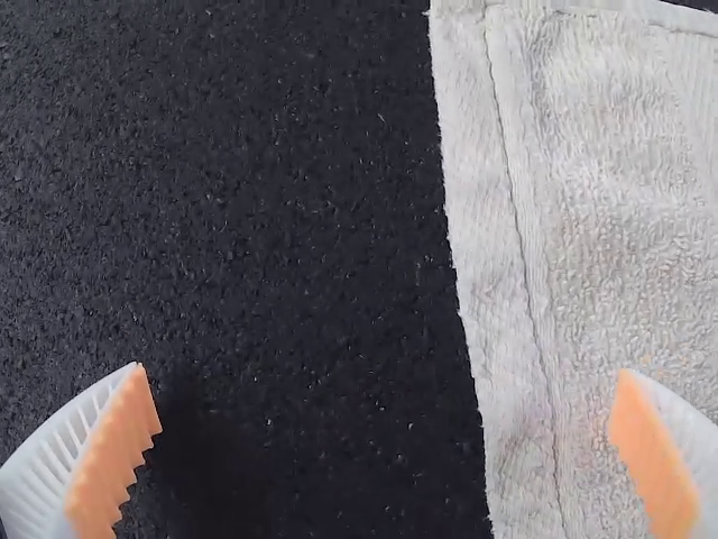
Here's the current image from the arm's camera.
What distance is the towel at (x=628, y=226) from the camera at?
12.4 cm.
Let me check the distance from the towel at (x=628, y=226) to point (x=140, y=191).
10.4 cm.
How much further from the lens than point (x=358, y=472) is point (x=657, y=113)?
2.0 cm.
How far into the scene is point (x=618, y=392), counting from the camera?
11.2 cm.
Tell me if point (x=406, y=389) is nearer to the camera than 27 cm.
Yes.
